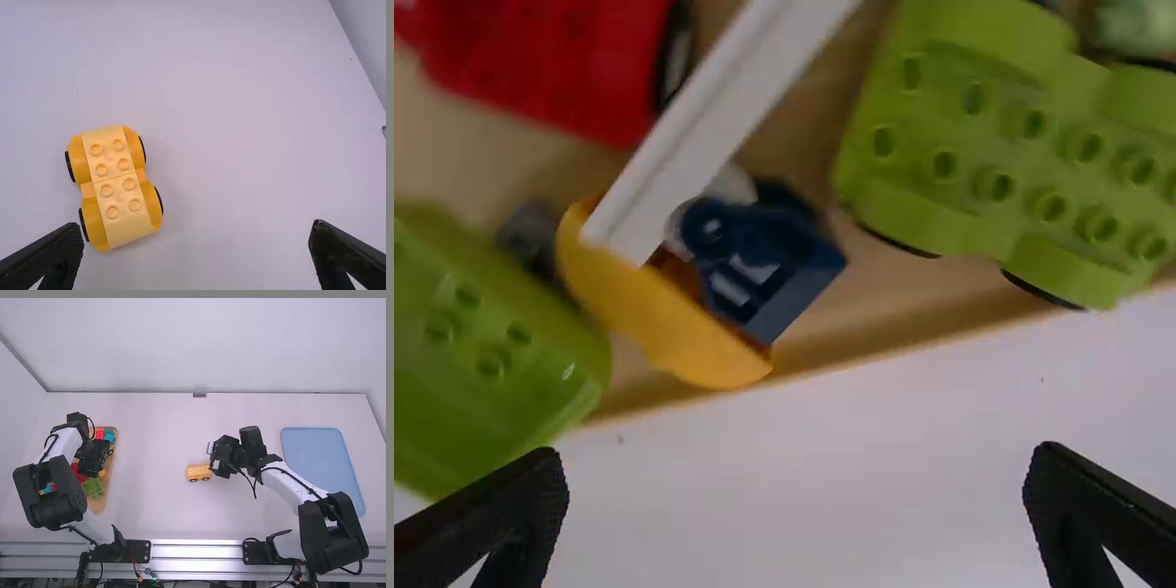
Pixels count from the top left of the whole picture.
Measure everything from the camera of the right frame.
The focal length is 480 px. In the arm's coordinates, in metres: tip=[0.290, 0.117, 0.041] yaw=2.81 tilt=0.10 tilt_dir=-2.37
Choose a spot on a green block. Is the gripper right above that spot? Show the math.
Green block: pixel (481, 348)
Going straight down, the gripper lands at: (787, 327)
Gap right in the image ≈ -0.076 m
Gap up in the image ≈ 0.014 m (measured parallel to the ground, though from here the point appears below the landing spot)
Image right, in the arm's axes = (cos(yaw), sin(yaw)) = (cos(2.81), sin(2.81)) = (-0.946, 0.326)
Image up, in the arm's axes = (-sin(yaw), cos(yaw)) = (-0.326, -0.946)
Move = gap right × image right + gap up × image up = -0.076 × (-0.946, 0.326) + 0.014 × (-0.326, -0.946) = (0.067, -0.038) m
Target = tip + move = (0.290, 0.117) + (0.067, -0.038) = (0.357, 0.079) m
Length of the move = √(0.067² + (-0.038)²) = 0.077 m
Lined up (within 0.02 m)? 0.077 ≥ 0.02, so no
